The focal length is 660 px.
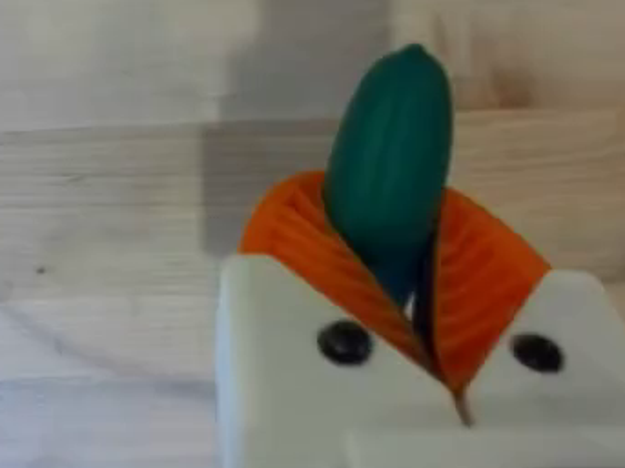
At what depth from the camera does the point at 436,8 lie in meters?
0.317

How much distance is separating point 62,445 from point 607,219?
302 millimetres

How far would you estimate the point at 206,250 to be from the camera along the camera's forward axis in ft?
1.091

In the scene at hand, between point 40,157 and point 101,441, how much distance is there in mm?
155

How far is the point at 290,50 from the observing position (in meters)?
0.313

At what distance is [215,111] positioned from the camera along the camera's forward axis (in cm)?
31.6

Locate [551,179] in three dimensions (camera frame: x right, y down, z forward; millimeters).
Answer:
(114, -27, 346)

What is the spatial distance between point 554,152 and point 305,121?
0.399ft

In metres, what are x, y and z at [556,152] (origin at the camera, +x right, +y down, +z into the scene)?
(0.116, -0.040, 0.343)

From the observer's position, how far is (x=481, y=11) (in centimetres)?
32.1

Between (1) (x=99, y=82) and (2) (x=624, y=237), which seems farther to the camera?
(2) (x=624, y=237)

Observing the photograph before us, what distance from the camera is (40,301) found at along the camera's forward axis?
0.327 m

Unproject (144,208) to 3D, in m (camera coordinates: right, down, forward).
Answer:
(-0.084, -0.013, 0.323)

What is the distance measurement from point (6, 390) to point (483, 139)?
275 mm

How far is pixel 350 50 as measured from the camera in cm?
31.7

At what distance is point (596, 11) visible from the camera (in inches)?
12.92

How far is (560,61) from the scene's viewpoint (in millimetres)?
332

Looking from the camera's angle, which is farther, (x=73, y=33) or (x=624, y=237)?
(x=624, y=237)

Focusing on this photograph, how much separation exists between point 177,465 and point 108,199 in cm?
14.9

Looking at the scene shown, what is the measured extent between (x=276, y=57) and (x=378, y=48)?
48 millimetres
